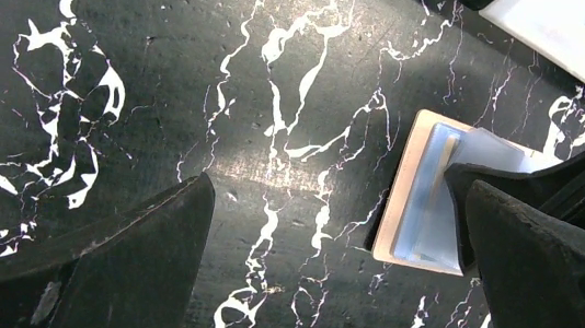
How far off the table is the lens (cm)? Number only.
24.8
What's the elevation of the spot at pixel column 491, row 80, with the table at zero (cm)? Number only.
0.0
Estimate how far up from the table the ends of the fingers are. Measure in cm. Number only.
11.3
